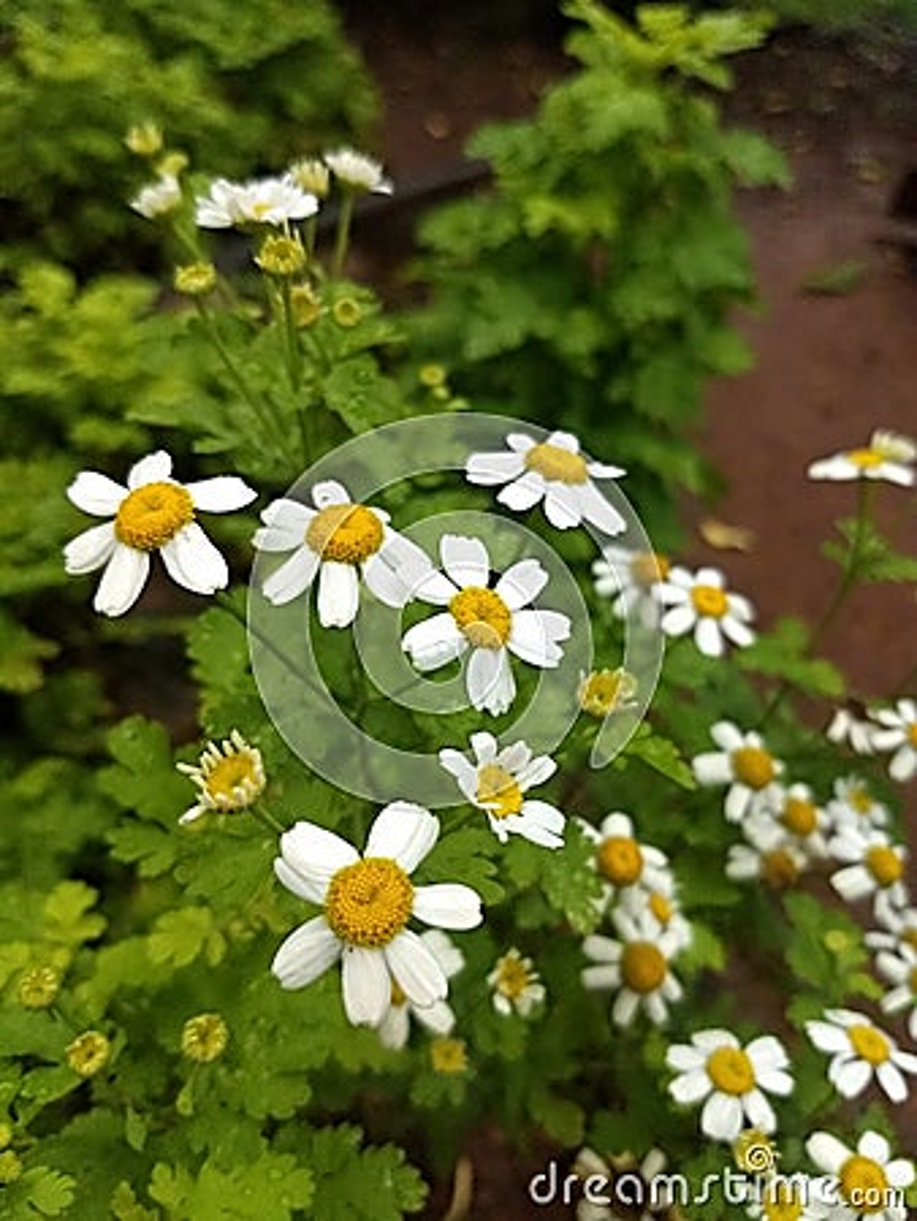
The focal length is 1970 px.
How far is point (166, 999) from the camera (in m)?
0.246
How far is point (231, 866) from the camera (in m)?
0.215
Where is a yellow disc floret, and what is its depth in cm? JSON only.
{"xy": [370, 902], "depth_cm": 19.4}
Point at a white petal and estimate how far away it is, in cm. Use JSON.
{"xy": [402, 834], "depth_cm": 19.6}
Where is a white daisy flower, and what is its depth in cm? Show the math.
Position in the image: (370, 913)
Opposite edges: (378, 815), (378, 1024)
Apparent span = 1024 − 815 = 209 px
True span ≈ 2.1 cm
Distance = focal length × true span ÷ apparent span = 1970 × 2.1 ÷ 209 = 19.8 cm
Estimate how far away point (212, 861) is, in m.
0.217
